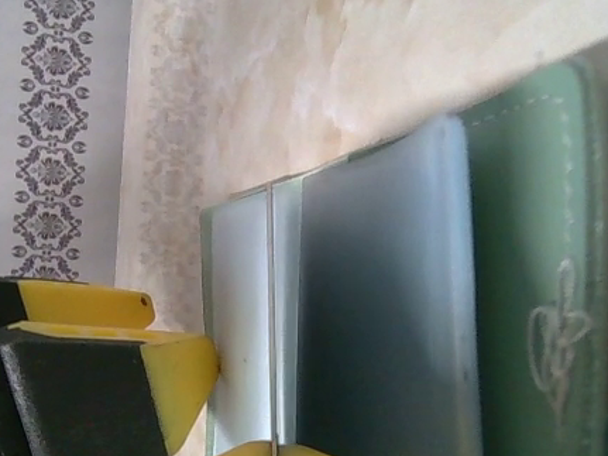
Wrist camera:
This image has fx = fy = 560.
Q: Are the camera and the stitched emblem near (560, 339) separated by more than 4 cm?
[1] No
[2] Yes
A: 2
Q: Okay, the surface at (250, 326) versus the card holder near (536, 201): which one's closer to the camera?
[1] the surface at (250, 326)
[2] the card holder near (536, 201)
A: 2
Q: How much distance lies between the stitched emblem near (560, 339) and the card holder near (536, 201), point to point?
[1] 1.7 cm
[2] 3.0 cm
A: 1
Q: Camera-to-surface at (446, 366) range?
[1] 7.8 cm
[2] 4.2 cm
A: 1
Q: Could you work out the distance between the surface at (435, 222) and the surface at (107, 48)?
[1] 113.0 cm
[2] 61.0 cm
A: 2
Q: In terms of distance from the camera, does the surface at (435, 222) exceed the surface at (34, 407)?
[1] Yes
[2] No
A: 2
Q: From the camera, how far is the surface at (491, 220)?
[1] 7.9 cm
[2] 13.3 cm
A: 1
